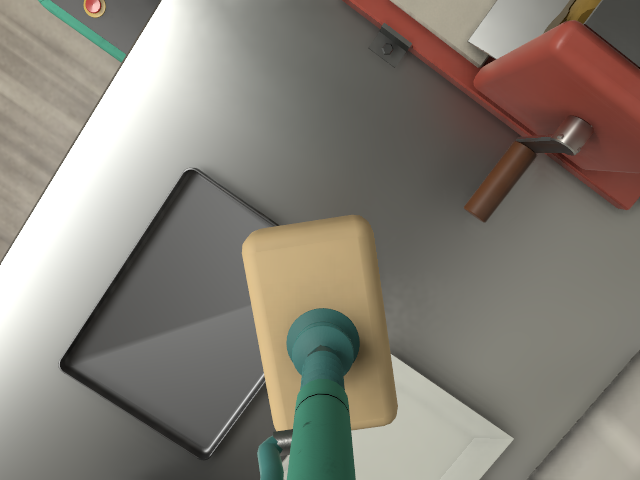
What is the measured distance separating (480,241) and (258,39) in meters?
0.297

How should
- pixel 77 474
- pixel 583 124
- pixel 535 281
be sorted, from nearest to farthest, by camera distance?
1. pixel 583 124
2. pixel 535 281
3. pixel 77 474

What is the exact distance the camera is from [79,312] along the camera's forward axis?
536mm

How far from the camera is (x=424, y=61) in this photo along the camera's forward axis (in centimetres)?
48.2

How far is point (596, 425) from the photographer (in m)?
0.527

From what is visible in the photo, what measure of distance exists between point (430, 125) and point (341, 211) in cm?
12.2

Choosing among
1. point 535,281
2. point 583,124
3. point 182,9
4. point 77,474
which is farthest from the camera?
point 77,474

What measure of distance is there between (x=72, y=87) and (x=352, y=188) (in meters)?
1.168

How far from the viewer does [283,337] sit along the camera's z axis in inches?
8.95

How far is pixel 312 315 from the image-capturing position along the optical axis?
0.223 m

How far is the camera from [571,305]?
0.527 m

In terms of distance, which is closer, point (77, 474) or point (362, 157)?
point (362, 157)

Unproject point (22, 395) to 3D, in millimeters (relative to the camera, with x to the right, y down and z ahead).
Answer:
(-325, 170, 553)

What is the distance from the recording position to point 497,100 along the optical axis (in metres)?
0.455

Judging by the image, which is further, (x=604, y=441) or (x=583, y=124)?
(x=604, y=441)

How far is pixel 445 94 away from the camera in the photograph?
0.493 m

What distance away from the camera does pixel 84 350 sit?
541mm

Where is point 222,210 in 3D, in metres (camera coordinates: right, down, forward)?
(-0.099, -0.030, 0.513)

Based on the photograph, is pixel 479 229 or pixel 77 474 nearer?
pixel 479 229

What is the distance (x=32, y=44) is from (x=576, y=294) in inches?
56.90

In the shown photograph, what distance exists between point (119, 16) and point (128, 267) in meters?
0.796

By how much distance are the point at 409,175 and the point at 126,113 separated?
0.287 m

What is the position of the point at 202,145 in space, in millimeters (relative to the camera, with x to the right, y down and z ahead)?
(-117, -94, 505)
